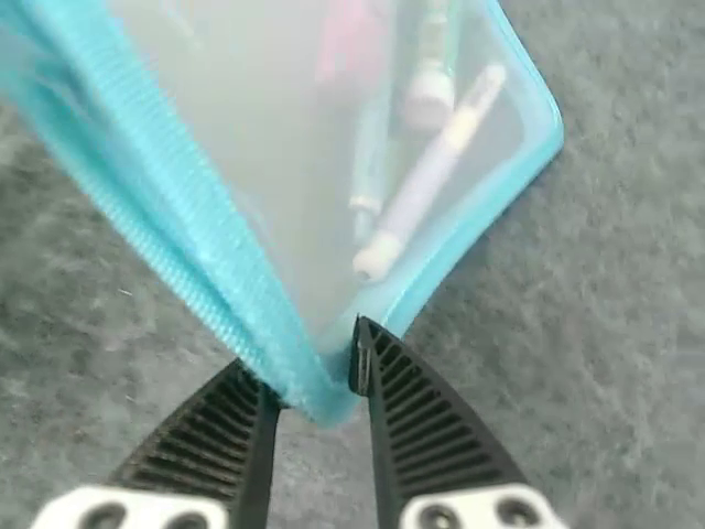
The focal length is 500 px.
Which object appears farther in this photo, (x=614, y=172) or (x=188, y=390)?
(x=614, y=172)

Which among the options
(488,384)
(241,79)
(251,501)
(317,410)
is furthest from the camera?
(488,384)

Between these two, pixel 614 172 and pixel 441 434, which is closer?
pixel 441 434

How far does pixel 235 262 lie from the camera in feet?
0.35

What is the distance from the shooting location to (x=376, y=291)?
0.626 ft

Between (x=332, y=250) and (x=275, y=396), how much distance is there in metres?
0.09

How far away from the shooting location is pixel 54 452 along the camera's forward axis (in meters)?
0.19

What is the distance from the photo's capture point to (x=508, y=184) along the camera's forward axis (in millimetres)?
217

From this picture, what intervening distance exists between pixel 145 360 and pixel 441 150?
0.484 ft

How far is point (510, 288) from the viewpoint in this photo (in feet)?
0.74

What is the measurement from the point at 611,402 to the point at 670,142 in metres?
0.13

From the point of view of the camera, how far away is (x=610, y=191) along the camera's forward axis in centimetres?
24.1

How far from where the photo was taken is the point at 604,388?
8.92 inches

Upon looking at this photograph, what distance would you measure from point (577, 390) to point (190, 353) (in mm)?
169

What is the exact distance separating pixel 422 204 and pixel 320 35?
3.14 inches

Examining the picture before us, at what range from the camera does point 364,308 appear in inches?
7.34

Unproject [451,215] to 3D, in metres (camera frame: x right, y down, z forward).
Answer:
(0.043, -0.018, 0.207)

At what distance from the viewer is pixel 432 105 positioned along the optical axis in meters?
0.21

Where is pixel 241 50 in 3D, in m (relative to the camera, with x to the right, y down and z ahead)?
(-0.040, -0.079, 0.190)

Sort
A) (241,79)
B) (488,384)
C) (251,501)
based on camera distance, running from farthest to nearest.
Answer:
(488,384) → (241,79) → (251,501)

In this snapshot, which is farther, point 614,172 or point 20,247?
point 614,172

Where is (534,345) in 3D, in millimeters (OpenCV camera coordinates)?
(84, 39, 225)

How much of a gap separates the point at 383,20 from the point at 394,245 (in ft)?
0.31
